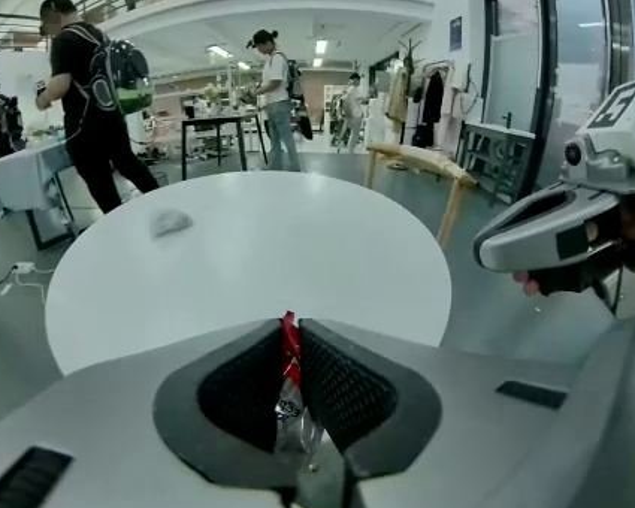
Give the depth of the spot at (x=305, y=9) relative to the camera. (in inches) I'd estimate 92.6 in.
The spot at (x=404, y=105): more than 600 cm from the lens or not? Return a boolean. False
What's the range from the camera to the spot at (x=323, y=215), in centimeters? Its depth is about 34.7 cm.
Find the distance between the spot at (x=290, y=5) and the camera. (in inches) The spot at (x=290, y=5) sits about 88.1 in away.
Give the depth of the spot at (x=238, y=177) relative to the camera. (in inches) Roughly 18.6 in from the viewpoint.
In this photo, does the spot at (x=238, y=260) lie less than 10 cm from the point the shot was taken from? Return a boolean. False
